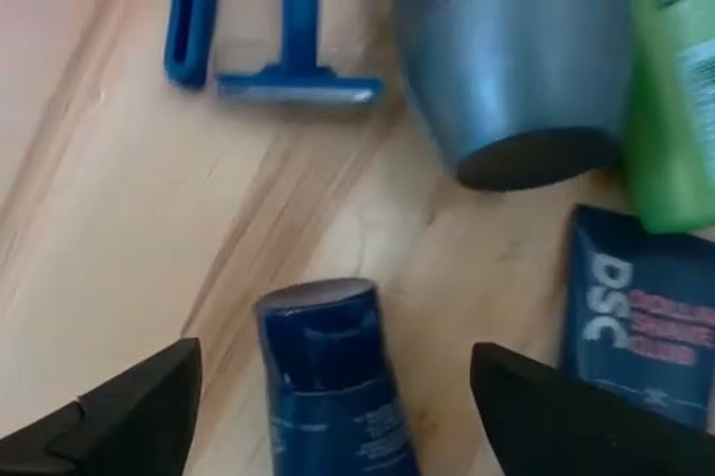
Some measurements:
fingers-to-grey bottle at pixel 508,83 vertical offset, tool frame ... 58 millimetres up
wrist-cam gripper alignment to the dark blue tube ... 1 millimetre left; 8 millimetres down
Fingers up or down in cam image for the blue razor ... Up
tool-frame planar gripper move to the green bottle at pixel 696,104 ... 80 millimetres right; 55 millimetres up
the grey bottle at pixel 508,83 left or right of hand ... Right
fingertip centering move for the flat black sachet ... 79 millimetres right; 1 millimetre up
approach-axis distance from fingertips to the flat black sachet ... 15 millimetres
